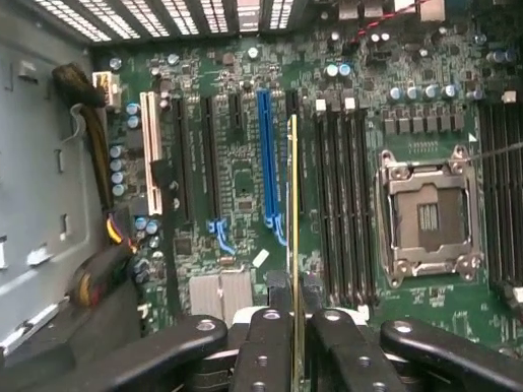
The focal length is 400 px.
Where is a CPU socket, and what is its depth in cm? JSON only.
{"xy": [430, 208], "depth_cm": 29.8}
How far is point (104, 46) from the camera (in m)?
0.290
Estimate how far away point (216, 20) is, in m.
0.257
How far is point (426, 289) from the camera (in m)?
0.300
